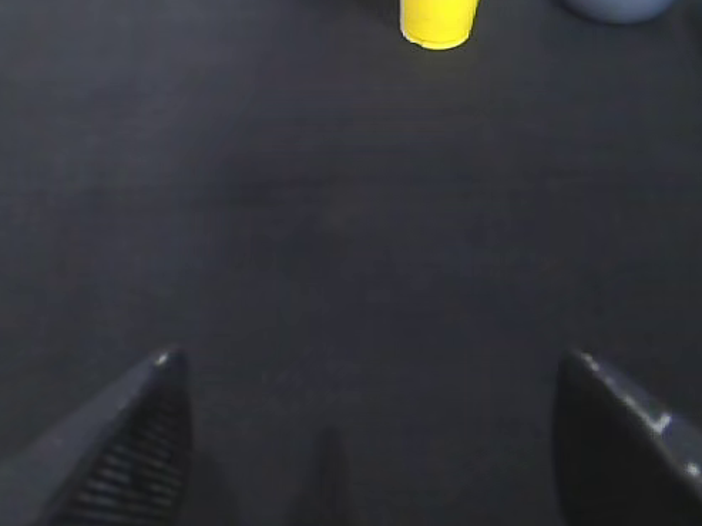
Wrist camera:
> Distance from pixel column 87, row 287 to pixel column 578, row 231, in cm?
Approx. 24.6 cm
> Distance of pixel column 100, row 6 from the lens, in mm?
Approx. 480 mm
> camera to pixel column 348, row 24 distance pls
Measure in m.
Approx. 0.468 m
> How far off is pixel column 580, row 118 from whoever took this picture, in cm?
Approx. 41.2 cm
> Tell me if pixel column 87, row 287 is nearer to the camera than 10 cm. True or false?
False
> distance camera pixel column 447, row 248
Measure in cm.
Approx. 35.4 cm
